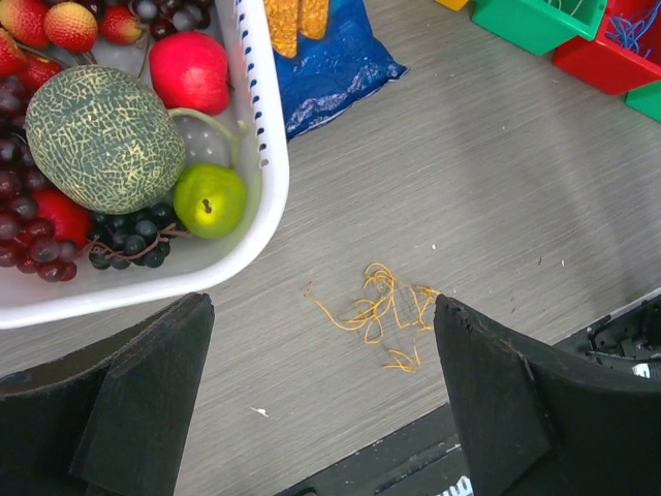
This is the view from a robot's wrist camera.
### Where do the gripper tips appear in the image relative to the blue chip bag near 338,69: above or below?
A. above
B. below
B

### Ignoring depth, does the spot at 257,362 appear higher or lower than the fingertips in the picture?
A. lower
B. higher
A

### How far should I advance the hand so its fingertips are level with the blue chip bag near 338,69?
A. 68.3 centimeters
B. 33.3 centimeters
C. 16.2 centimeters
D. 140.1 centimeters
B

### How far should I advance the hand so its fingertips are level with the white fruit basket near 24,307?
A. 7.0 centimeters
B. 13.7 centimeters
A

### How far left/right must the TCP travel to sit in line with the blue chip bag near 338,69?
1.3 centimeters to the right

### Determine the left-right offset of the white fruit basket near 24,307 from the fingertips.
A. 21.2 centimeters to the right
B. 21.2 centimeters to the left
B

